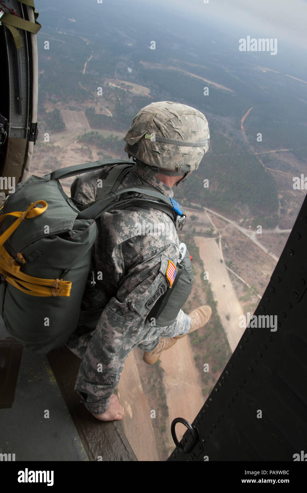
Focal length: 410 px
Need depth of the combat helmet from the camera.
Answer:
123.0 cm
For this image, is the camera closer to the point at (101, 397) or not, when compared with the point at (292, 302)?
Answer:
no
how far the soldier seen at (138, 254) from the combat helmet seen at (169, 137)
Answer:
36.6 cm
Distance of the point at (101, 397) relative to the point at (148, 230)?
Answer:
53.7 cm
How far into the scene is the soldier, counting from the camera?
Answer:
116.0 cm
